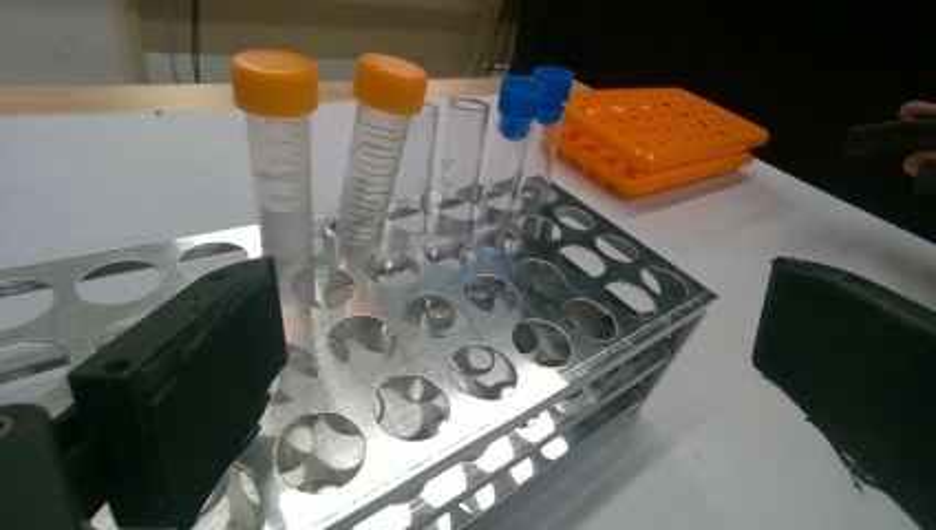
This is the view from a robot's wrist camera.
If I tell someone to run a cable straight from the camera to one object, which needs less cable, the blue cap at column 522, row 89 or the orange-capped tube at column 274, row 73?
the orange-capped tube
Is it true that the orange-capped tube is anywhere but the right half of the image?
yes
